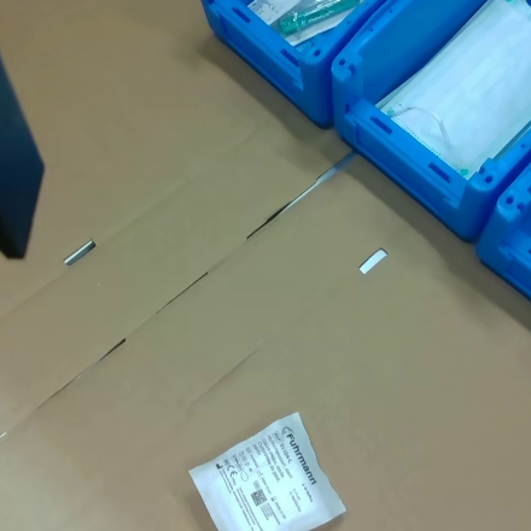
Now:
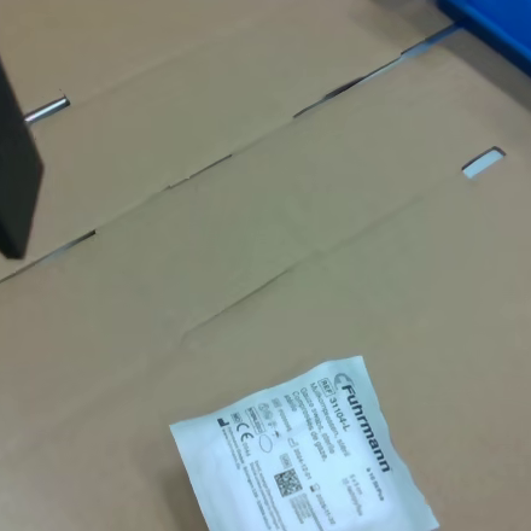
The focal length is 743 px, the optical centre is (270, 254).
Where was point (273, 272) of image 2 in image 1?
[241, 356]
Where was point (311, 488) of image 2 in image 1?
[272, 499]
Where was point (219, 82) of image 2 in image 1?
[193, 216]
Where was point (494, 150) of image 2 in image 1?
[380, 250]
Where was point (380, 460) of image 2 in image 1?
[310, 477]
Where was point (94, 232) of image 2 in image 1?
[125, 339]
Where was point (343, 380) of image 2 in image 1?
[287, 431]
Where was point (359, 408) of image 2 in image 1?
[296, 447]
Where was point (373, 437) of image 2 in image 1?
[305, 464]
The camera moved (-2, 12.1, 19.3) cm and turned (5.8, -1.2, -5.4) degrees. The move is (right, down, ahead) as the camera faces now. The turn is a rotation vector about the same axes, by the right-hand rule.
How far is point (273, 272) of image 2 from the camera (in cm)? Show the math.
In image 1: (241, 356)
Lens distortion: small
With the camera's turn undone = (241, 356) rotated by (-5.8, 1.2, 5.4) degrees = (243, 431)
Shift in y = 431 - 272 = 159 px
Pixels from centre = 431 - 254 = 177 px
Depth = (focal length * move down - pixels from centre * move ahead) / shift = (743 * 12.1 - 177 * 19.3) / 159 = (8990.3 - 3416.1) / 159 = 5574.2 / 159 = 35.1 cm
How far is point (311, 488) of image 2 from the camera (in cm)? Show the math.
In image 1: (272, 499)
Lens distortion: small
With the camera's turn undone = (272, 499) rotated by (-5.8, 1.2, 5.4) degrees = (260, 585)
Shift in y = 585 - 488 = 97 px
Pixels from centre = 585 - 254 = 331 px
Depth = (focal length * move down - pixels from centre * move ahead) / shift = (743 * 12.1 - 331 * 19.3) / 97 = (8990.3 - 6388.3) / 97 = 2602 / 97 = 26.8 cm
